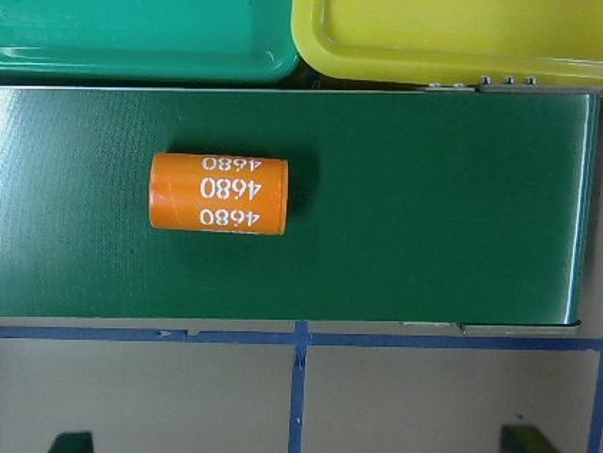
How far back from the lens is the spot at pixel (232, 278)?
Approx. 0.432 m
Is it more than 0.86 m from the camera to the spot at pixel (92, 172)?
No
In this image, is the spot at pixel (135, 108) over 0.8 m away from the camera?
No
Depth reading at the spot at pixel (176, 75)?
Approx. 0.445 m
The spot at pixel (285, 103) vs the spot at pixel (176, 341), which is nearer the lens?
The spot at pixel (285, 103)
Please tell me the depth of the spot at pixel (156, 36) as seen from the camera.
Approx. 0.460 m
